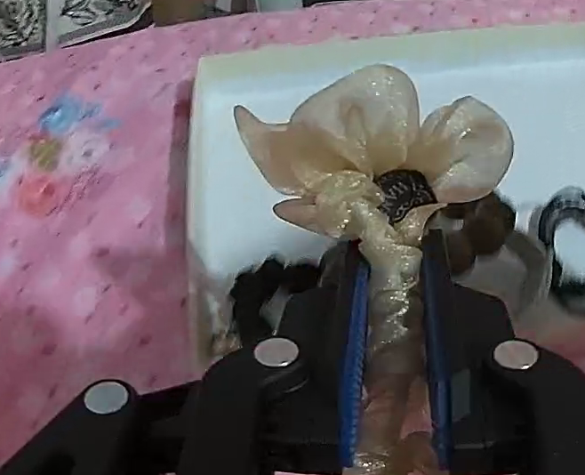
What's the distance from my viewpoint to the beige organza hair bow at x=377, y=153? 11.6cm
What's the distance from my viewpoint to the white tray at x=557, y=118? 33.8cm
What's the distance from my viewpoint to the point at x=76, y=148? 34.4cm
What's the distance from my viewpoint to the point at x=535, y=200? 29.6cm
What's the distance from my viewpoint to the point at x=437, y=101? 35.6cm
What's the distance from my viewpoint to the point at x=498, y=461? 7.1cm
